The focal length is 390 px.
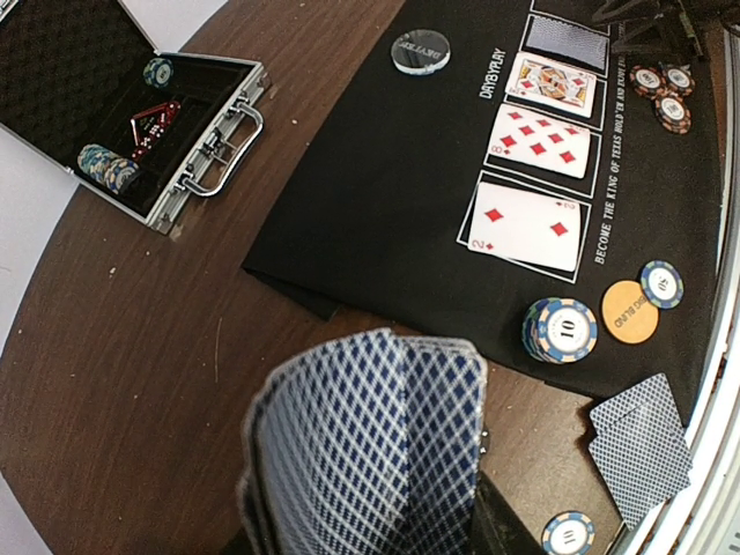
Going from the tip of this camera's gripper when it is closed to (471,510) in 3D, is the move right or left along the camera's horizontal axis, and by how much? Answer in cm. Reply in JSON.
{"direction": "right", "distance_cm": 1.8}

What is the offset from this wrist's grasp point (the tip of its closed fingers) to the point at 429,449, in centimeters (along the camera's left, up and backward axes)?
(-0.9, 1.9, 1.8)

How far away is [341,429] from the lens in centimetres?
7.1

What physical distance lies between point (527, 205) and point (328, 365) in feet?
0.846

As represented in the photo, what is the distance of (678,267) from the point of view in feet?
0.818

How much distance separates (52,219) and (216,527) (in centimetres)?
45.2

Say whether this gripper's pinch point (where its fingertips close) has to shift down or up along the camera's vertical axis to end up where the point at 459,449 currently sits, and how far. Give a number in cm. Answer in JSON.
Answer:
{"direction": "up", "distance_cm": 2.0}

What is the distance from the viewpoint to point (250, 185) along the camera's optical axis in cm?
34.4

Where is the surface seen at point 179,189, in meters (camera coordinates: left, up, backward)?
(0.192, 0.095, -0.329)

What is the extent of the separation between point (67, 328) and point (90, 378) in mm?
78

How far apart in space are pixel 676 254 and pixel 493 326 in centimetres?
17.0

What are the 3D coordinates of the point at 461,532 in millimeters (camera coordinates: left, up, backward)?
(-17, -50, -68)

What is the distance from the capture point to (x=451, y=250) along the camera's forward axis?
286mm

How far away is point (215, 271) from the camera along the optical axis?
0.326 m

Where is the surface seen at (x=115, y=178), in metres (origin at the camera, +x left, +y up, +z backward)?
(0.285, 0.118, -0.339)

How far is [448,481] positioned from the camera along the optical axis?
7.2cm

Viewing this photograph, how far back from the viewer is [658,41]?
10.43 inches

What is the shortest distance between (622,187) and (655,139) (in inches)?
2.98

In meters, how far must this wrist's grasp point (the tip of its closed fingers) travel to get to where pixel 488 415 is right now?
0.183

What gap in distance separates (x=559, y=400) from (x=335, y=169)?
25.5 cm

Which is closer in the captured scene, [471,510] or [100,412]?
[471,510]

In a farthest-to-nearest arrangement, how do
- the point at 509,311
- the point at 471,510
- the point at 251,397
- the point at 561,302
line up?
the point at 251,397, the point at 509,311, the point at 561,302, the point at 471,510

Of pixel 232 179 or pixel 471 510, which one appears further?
pixel 232 179

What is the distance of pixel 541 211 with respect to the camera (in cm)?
28.3

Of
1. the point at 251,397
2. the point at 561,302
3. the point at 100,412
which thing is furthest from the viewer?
the point at 100,412

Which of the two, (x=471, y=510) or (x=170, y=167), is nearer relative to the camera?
(x=471, y=510)

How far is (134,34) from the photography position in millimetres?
358
